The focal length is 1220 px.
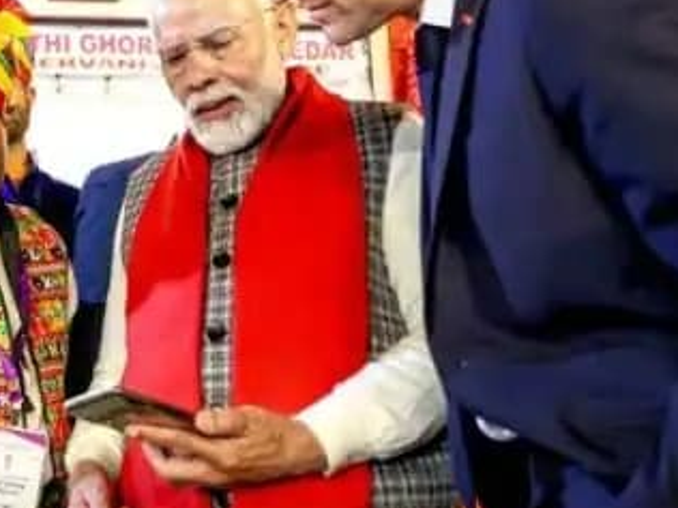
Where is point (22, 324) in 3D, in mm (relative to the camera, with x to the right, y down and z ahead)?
(-425, 96, 1612)

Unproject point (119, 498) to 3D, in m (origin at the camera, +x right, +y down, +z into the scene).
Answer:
(-0.27, 0.31, 1.52)

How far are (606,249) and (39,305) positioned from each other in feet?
3.05

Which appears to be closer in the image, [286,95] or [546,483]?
[546,483]

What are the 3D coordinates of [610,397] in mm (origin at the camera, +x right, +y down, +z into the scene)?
(204, 109, 966)

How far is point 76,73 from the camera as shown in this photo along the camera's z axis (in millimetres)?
3571

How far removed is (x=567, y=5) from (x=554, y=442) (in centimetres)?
34

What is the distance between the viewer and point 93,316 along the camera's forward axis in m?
1.69

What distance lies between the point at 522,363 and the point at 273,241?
542mm

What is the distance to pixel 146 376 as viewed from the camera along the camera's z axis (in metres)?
1.50

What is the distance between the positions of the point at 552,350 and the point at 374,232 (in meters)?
0.54

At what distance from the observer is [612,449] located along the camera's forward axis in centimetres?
97

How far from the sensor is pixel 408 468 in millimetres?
1460

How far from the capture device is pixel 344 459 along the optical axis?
1.39m

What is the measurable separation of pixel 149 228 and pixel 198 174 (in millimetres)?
96

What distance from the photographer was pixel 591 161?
96 centimetres

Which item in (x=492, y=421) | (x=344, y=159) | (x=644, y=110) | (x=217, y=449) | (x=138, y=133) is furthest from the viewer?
(x=138, y=133)

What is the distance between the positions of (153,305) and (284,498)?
1.01ft

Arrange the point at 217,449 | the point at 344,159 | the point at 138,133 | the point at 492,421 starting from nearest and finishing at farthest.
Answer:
the point at 492,421
the point at 217,449
the point at 344,159
the point at 138,133

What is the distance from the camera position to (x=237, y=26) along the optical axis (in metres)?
1.59

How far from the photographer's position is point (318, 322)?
57.7 inches

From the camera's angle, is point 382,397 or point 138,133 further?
point 138,133

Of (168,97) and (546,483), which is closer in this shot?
(546,483)
